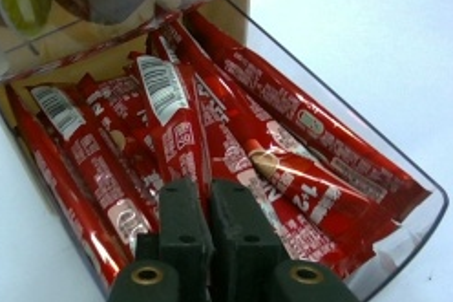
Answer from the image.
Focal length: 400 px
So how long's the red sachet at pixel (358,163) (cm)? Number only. 13.6
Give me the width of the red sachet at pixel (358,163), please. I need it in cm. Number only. 1.6
